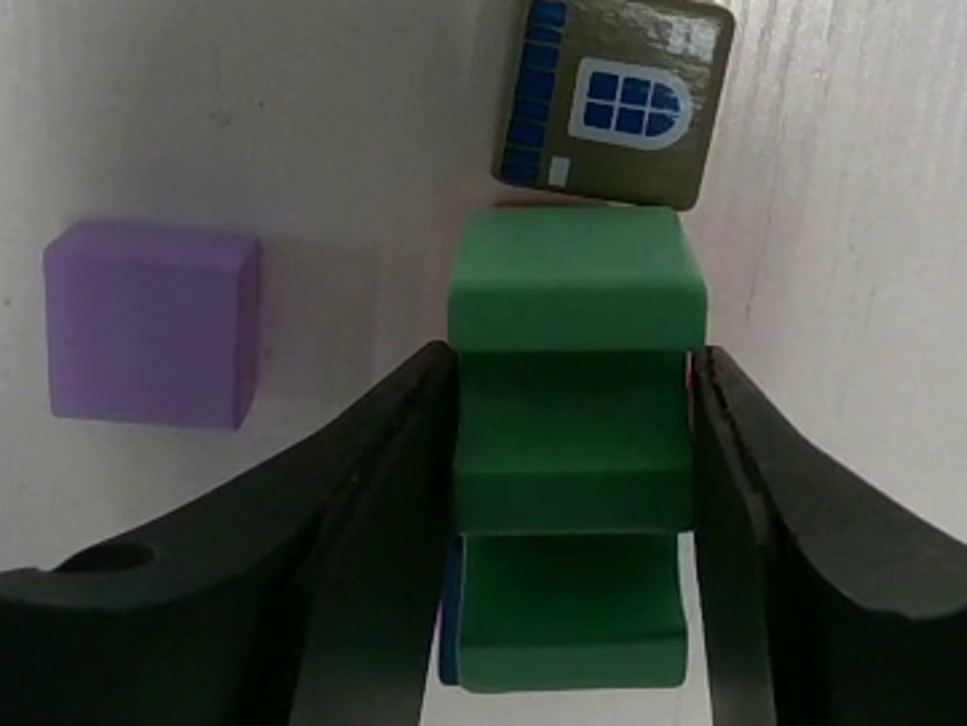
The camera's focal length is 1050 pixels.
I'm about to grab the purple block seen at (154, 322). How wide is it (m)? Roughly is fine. Roughly 0.03m.
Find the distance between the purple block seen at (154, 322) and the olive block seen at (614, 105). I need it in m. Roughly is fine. Roughly 0.08m.
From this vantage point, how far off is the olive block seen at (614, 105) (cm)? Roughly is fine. Roughly 14cm.
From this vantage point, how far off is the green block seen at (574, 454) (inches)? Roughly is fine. Roughly 5in.
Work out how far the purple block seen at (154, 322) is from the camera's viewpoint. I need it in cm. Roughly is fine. Roughly 16cm.
